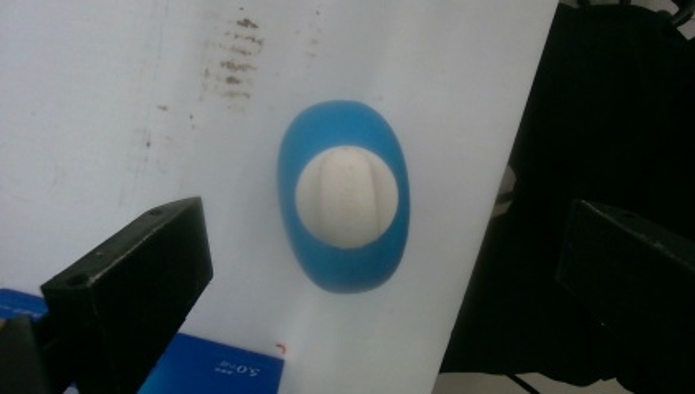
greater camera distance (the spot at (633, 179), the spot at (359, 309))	spot at (633, 179)
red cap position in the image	not in view
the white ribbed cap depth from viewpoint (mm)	109
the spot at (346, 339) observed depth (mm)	312
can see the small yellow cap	no
